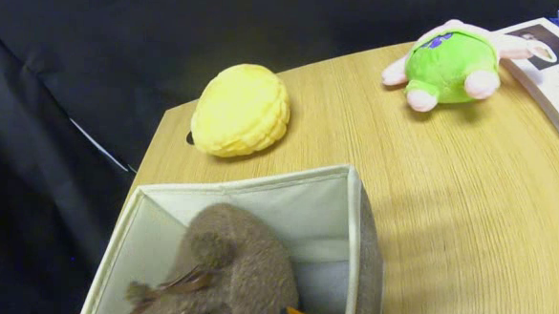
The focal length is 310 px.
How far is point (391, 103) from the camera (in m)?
0.42
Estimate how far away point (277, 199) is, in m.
0.23
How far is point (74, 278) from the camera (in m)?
0.77
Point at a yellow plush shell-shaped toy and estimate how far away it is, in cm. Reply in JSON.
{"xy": [240, 108], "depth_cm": 42.2}
